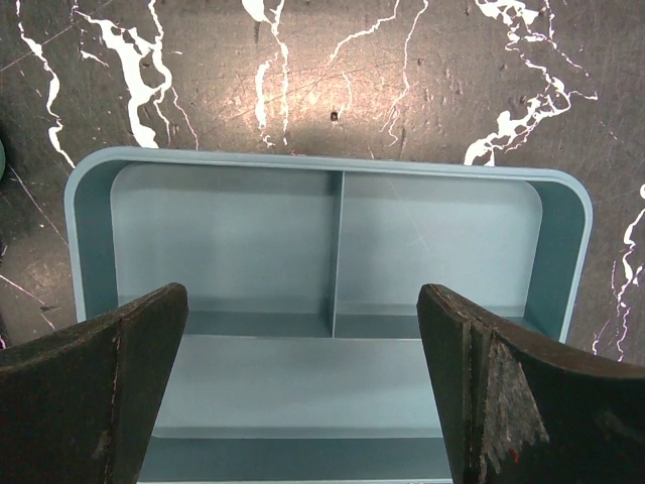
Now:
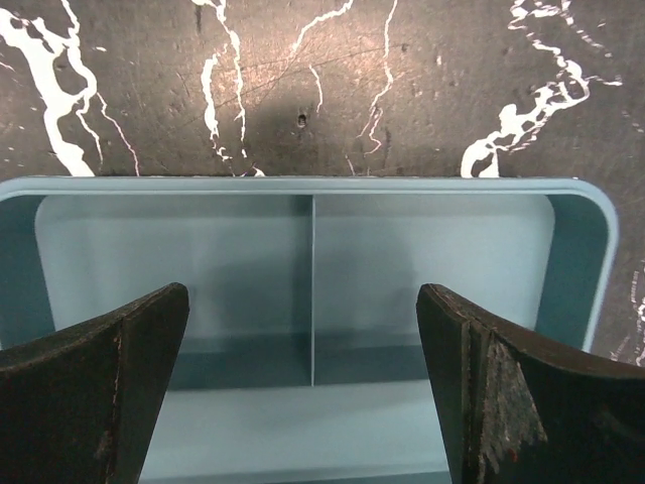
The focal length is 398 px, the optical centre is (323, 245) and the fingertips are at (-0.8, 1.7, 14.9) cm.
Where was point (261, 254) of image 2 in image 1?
[296, 226]
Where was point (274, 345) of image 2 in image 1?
[303, 308]
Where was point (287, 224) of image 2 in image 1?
[319, 202]
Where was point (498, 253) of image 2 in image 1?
[494, 235]
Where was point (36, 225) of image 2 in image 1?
[111, 194]
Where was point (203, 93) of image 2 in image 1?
[255, 90]
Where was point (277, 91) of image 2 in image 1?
[315, 92]
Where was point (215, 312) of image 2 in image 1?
[253, 275]
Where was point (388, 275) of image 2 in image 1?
[401, 249]
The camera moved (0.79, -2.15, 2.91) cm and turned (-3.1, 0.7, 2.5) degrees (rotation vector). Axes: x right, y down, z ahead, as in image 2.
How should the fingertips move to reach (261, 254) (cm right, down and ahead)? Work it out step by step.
In image 1: (296, 226)
Lens distortion: small
Without the rotation = (296, 226) rotated by (3.1, -0.7, -2.5) degrees = (290, 206)
Shift in y = 206 − 254 = -48 px
Pixels from centre = 206 − 245 = -39 px
Depth = (focal length × move down − pixels from centre × move ahead) ÷ shift = (398 × (-2.15) − (-39) × 2.91) ÷ (-48) = (-855.7 − (-113.49)) ÷ (-48) = -742.21 ÷ (-48) = 15.5 cm
Right of the camera = (x − centre x) × depth ÷ focal length = (261 − 323) × 15.5 ÷ 398 = -2.4 cm
Down from the camera = (y − centre y) × depth ÷ focal length = (254 − 245) × 15.5 ÷ 398 = 0.4 cm
From the fingertips = (right, down, depth) − fingertips = (-2.4, 0.4, 15.5) − (-0.8, 1.7, 14.9) = (-1.6, -1.3, 0.6) cm
If I closed now, would that point be between the fingertips? maybe
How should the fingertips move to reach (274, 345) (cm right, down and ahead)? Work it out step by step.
In image 1: (303, 308)
Lens distortion: small
Without the rotation = (303, 308) rotated by (3.1, -0.7, -2.5) degrees = (301, 287)
Shift in y = 287 − 345 = -58 px
Pixels from centre = 287 − 245 = 42 px
Depth = (focal length × move down − pixels from centre × move ahead) ÷ shift = (398 × (-2.15) − 42 × 2.91) ÷ (-58) = (-855.7 − 122.22) ÷ (-58) = -977.92 ÷ (-58) = 16.9 cm
Right of the camera = (x − centre x) × depth ÷ focal length = (274 − 323) × 16.9 ÷ 398 = -2.1 cm
Down from the camera = (y − centre y) × depth ÷ focal length = (345 − 245) × 16.9 ÷ 398 = 4.2 cm
From the fingertips = (right, down, depth) − fingertips = (-2.1, 4.2, 16.9) − (-0.8, 1.7, 14.9) = (-1.3, 2.5, 2.0) cm
If I closed now, would that point be between the fingertips? no
